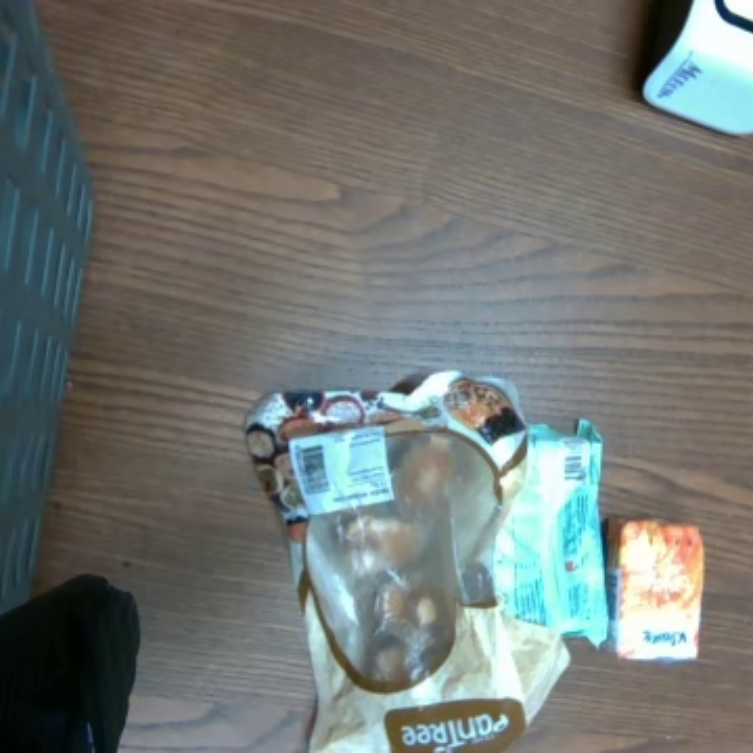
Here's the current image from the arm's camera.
Question: Must the jaws be moved left so they line up with the white barcode label at column 337, row 461?
Answer: yes

Question: Tell me the distance between the camera and the white barcode label at column 337, row 461. Answer in metres. No need to be exact.
Answer: 0.34 m

